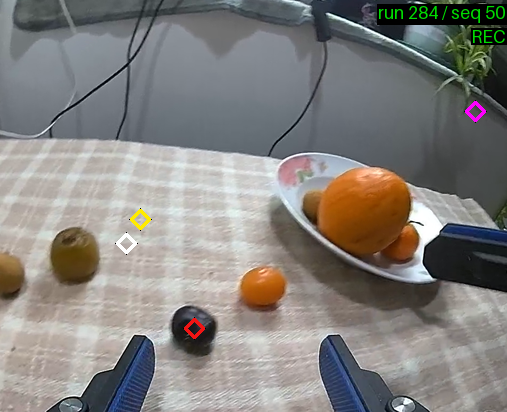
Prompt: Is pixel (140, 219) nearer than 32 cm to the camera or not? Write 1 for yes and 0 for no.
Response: 1

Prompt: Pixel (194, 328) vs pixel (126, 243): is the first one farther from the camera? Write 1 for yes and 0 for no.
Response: 0

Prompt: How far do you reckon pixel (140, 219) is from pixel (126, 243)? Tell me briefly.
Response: Straight-line distance, pixel (140, 219) to pixel (126, 243): 2.9 cm.

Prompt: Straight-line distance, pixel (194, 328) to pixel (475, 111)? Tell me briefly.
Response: The real-world distance between pixel (194, 328) and pixel (475, 111) is approximately 70.6 cm.

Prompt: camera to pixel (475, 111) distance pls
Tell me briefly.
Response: Looking through the camera, pixel (475, 111) is about 56.5 cm away.

